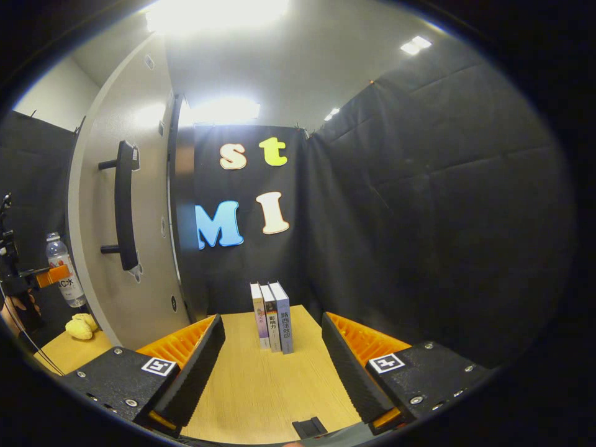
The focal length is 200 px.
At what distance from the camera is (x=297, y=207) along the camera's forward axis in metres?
1.215

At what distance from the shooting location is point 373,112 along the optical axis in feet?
2.422

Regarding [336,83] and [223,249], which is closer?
[223,249]

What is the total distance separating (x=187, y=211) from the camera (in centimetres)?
53.1

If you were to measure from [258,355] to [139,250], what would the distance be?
526 mm

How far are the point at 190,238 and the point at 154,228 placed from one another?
26.8 centimetres

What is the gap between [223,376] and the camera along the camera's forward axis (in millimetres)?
367

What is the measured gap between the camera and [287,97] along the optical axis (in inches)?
86.81

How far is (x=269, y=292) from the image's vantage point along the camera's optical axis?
1.816 feet

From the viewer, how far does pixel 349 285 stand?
90.2cm

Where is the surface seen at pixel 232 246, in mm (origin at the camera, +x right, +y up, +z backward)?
(-367, -150, -1066)

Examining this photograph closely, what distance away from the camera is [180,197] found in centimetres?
45.1

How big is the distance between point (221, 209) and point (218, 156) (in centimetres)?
41.4

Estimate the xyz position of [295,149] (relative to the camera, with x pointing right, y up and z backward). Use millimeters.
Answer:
(-2, 597, -1335)

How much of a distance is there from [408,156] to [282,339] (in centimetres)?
82.8

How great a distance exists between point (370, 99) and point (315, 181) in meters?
0.656

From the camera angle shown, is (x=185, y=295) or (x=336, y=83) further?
(x=336, y=83)

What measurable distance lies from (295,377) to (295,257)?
2.588 feet

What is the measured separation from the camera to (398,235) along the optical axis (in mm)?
690

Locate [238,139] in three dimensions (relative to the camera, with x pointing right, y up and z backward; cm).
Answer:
(-39.2, 66.5, -122.3)

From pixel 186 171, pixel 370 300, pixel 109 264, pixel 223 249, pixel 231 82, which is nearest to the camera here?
pixel 109 264

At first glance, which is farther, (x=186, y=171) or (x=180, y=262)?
(x=186, y=171)

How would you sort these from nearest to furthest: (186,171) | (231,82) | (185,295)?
(185,295) < (186,171) < (231,82)
